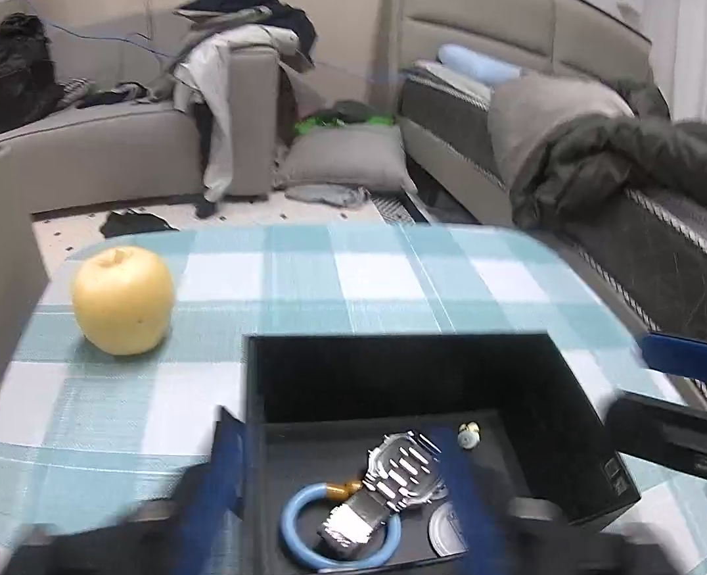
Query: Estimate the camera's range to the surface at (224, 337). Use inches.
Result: 11.4 in
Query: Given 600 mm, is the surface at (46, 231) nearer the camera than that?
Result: no
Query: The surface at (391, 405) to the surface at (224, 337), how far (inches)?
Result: 5.3 in
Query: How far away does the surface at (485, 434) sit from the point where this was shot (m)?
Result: 0.242 m
